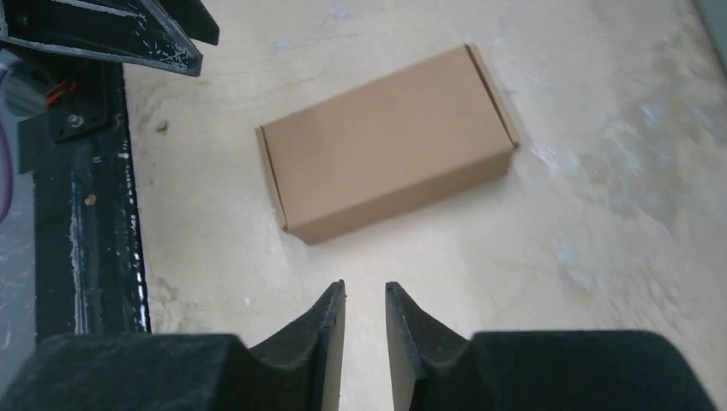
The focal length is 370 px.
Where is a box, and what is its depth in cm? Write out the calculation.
Pixel: (410, 139)
Endpoints: (271, 194), (503, 102)
Span in pixels = √((503 - 271)² + (194 - 102)²) = 250 px
Actual span ≈ 18.1 cm
Depth = focal length · actual span / span in pixels = 370 · 18.1 / 250 = 26.8 cm
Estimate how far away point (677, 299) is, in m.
0.260
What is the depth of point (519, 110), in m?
0.314
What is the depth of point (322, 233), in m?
0.300
